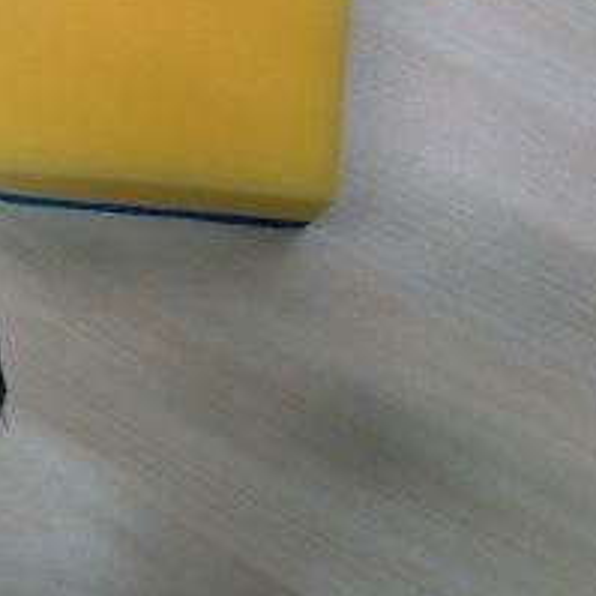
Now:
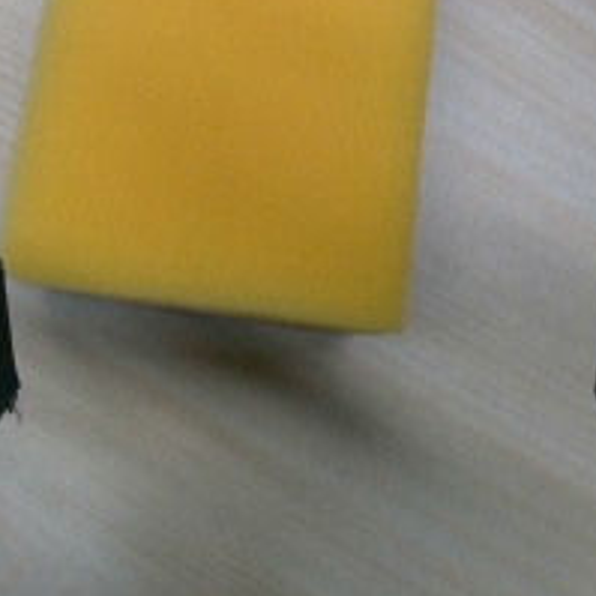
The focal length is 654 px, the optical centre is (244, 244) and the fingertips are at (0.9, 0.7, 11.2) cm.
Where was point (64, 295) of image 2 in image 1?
[7, 198]
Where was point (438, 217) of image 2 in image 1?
[388, 112]
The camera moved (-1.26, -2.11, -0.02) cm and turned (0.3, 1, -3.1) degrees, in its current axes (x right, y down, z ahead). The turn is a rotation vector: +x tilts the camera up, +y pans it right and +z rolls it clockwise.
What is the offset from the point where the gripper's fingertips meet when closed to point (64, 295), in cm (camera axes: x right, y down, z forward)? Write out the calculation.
Match in image 1: (7, 198)
Lens distortion: small
With the camera's turn undone = (7, 198) rotated by (-0.3, -1, 3.1) degrees = (-3, 188)
Disparity in y = 188 - 295 = -107 px
Pixels from centre = 188 - 244 = -56 px
Depth = (focal length · move down - pixels from centre · move ahead) / disparity = (654 · (-2.11) - (-56) · (-0.02)) / (-107) = (-1379.94 - 1.12) / (-107) = -1381.06 / (-107) = 12.9 cm
Right of the camera = (x - centre x) · depth / focal length = (64 - 244) · 12.9 / 654 = -3.6 cm
Down from the camera = (y - centre y) · depth / focal length = (295 - 244) · 12.9 / 654 = 1.0 cm
From the fingertips = (right, down, depth) - fingertips = (-3.6, 1.0, 12.9) - (0.9, 0.7, 11.2) = (-4.5, 0.3, 1.7) cm
If I closed now, would that point be between the fingertips? maybe
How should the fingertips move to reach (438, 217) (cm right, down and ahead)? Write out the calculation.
Match in image 1: (388, 112)
Lens distortion: small
With the camera's turn undone = (388, 112) rotated by (-0.3, -1, 3.1) degrees = (383, 124)
Disparity in y = 124 - 217 = -93 px
Pixels from centre = 124 - 244 = -120 px
Depth = (focal length · move down - pixels from centre · move ahead) / disparity = (654 · (-2.11) - (-120) · (-0.02)) / (-93) = (-1379.94 - 2.4) / (-93) = -1382.34 / (-93) = 14.9 cm
Right of the camera = (x - centre x) · depth / focal length = (438 - 244) · 14.9 / 654 = 4.4 cm
Down from the camera = (y - centre y) · depth / focal length = (217 - 244) · 14.9 / 654 = -0.6 cm
From the fingertips = (right, down, depth) - fingertips = (4.4, -0.6, 14.9) - (0.9, 0.7, 11.2) = (3.5, -1.3, 3.7) cm
If I closed now, would that point be between the fingertips? no
